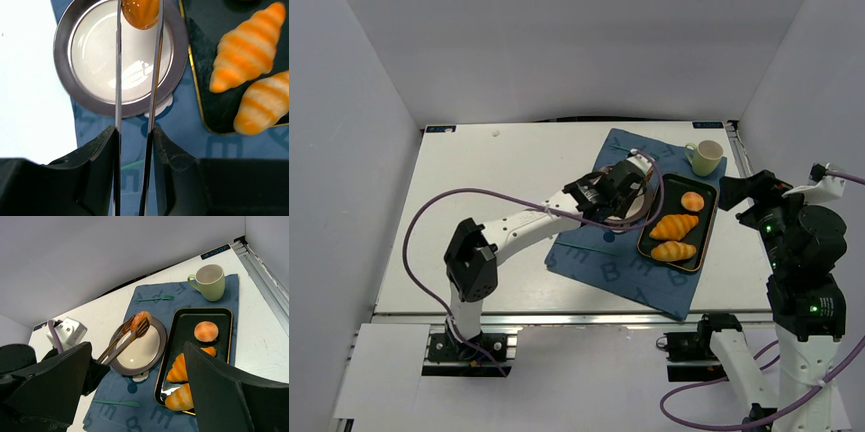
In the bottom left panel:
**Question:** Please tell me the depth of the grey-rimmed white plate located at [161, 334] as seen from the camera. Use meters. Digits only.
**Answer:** 0.586

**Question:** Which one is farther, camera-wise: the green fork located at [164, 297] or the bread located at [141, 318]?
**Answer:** green fork

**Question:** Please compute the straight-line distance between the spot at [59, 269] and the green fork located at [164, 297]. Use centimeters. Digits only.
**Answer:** 47.7

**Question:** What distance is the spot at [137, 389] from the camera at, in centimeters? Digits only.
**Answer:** 54.3

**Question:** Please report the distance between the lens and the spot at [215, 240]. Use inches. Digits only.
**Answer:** 27.0

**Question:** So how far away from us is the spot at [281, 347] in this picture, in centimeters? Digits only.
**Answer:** 43.6

